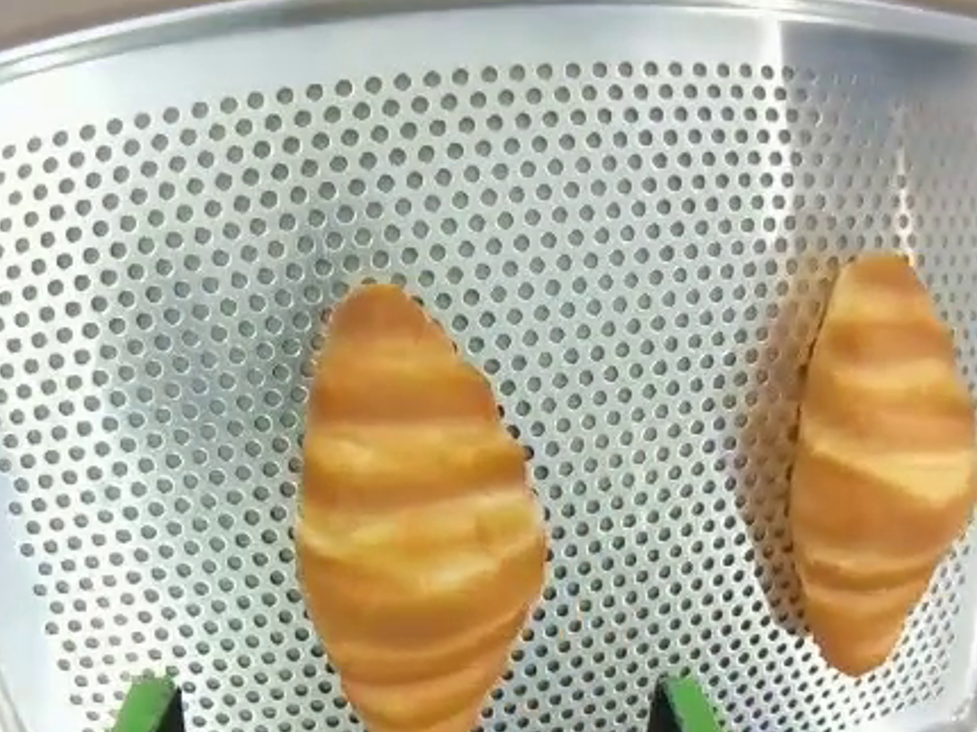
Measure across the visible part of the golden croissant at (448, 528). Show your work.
True size ~ 6.5 cm
Edges: (296, 528), (541, 528)
Size in pixels = 541 - 296 = 245 px
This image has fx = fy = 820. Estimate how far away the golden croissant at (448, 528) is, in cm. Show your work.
Distance from the camera = focal length * true size / size in pixels = 820 * 6.5 / 245 = 21.8 cm
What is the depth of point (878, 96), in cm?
22.4
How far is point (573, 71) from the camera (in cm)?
21.5
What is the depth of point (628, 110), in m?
0.220
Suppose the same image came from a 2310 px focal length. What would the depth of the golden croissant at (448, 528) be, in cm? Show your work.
Distance from the camera = focal length * true size / size in pixels = 2310 * 6.5 / 245 = 61.3 cm
